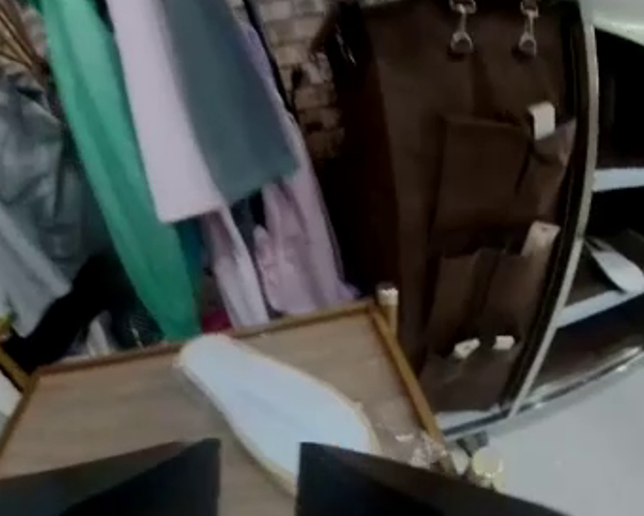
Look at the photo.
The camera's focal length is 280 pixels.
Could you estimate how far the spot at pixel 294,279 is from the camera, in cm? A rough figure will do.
54
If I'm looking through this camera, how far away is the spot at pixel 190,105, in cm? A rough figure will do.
31
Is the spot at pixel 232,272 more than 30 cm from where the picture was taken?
Yes.
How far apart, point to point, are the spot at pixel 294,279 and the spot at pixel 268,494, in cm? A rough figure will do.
38
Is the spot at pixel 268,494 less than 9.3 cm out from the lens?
No.
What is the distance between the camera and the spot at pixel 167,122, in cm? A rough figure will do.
31
